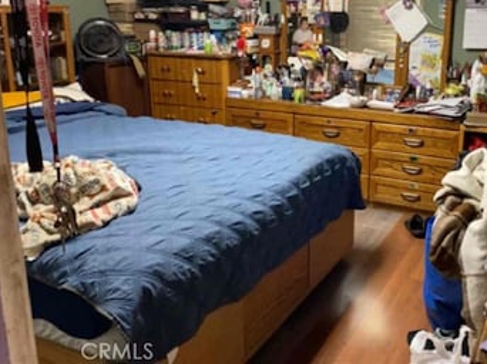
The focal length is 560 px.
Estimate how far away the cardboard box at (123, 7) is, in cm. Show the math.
Endpoints: (107, 7), (136, 6)
Physical span ≈ 25.2 cm
Span in pixels = √((136 − 107)² + (7 − 6)²) = 29 px
Depth = focal length × physical span ÷ span in pixels = 560 × 25.2 ÷ 29 = 486.6 cm
